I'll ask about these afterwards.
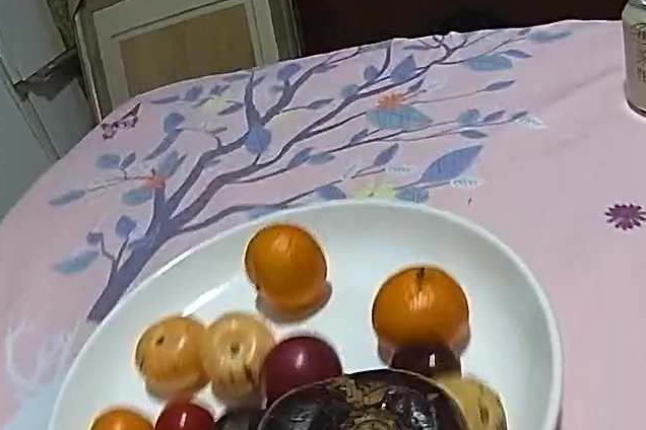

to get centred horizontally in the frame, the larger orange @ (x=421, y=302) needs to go left.
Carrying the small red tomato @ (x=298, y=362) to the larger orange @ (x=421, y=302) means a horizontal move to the right in the frame.
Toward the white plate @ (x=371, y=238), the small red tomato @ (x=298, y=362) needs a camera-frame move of 3.3 centimetres right, 6.2 centimetres up and 8.6 centimetres forward.
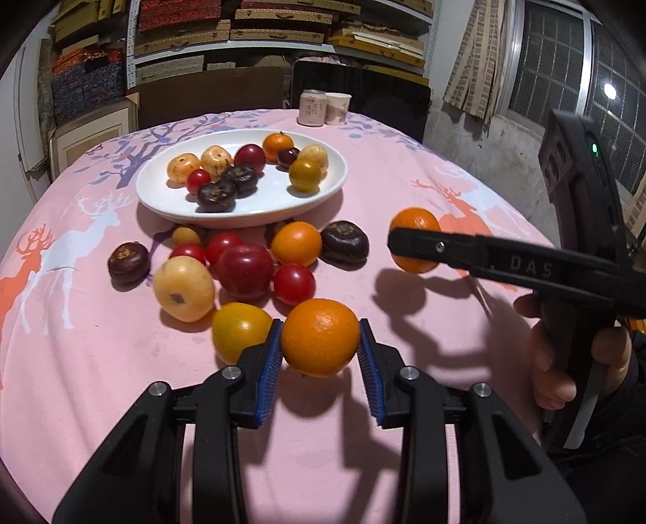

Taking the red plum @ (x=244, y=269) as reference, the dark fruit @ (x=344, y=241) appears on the right side in the photo.
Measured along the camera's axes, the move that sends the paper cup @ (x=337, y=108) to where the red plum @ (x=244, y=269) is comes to 9.1 centimetres left, 39.5 centimetres down and 38.0 centimetres back.
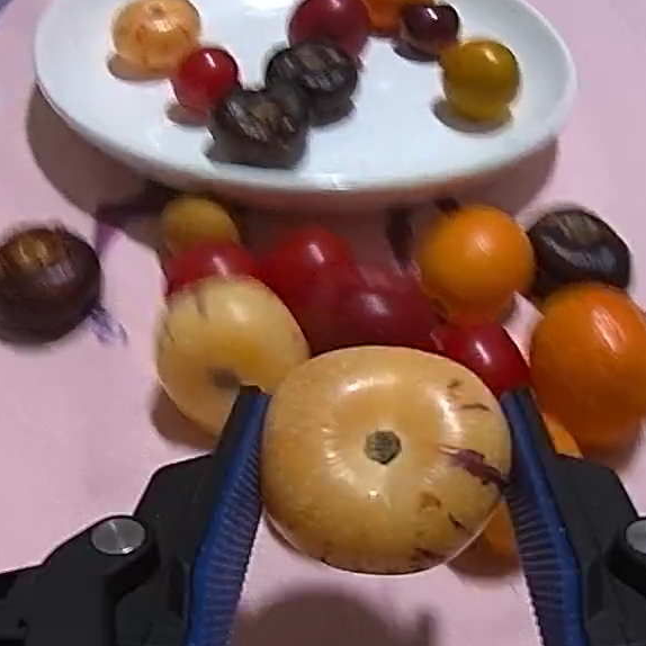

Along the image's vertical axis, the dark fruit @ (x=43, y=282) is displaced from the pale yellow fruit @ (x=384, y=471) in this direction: up.
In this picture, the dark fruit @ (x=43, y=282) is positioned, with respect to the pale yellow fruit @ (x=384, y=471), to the left.
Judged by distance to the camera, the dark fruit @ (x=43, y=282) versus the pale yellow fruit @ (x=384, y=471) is farther.
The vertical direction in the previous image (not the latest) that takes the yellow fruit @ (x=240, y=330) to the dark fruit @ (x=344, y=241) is up.
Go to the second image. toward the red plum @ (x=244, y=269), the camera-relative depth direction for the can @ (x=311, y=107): closer
